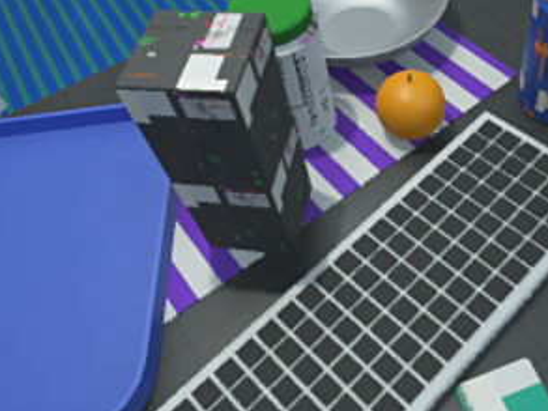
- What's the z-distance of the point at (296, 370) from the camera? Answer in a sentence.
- Measured from the camera, the point at (296, 370) is 40.0 cm away.
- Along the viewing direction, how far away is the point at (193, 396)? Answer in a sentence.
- The distance from the camera to the point at (193, 396) is 40.6 cm.
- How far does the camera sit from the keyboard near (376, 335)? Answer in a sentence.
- The range from the camera to the keyboard near (376, 335) is 40.0 cm.
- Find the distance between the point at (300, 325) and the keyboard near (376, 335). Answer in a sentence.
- From the point at (300, 325) to the keyboard near (376, 335) it is 5.5 cm.
